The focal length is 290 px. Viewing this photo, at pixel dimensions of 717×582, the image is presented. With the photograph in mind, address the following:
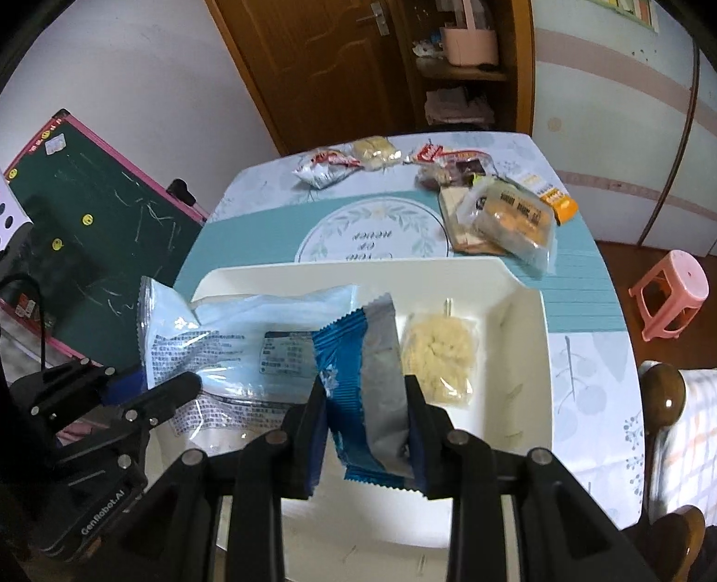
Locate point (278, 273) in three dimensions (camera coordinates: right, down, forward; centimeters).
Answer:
(-7.4, -1.7, 25.6)

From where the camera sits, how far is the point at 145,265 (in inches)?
22.39

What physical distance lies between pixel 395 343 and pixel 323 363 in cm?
3.0

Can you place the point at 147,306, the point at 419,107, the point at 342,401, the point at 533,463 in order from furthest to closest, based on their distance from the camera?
the point at 419,107 > the point at 147,306 > the point at 342,401 > the point at 533,463

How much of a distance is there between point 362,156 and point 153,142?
35.91 inches

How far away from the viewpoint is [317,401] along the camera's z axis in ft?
0.32

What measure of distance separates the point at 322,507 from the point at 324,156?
469 mm

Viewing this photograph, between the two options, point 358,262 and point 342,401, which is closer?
point 342,401

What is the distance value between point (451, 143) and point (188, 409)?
1.781 feet

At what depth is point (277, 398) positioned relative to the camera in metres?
0.15

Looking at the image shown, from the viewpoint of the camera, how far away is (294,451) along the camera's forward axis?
0.239ft

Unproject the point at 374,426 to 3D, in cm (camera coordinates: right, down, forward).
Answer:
(0.5, 4.6, 8.9)

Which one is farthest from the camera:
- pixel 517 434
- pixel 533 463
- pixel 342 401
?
pixel 517 434

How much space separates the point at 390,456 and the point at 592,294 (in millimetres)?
297

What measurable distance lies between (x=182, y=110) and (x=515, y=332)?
1360mm

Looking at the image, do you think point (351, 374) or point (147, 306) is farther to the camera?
point (147, 306)

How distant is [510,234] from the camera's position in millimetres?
262

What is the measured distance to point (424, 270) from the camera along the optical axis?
220 millimetres

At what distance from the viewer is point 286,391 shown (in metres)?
0.15

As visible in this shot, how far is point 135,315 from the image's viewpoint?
0.53 metres

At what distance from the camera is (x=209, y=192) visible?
1105 millimetres

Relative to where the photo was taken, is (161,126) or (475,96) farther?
(475,96)

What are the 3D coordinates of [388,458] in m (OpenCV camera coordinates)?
(0.010, 0.058, 0.086)
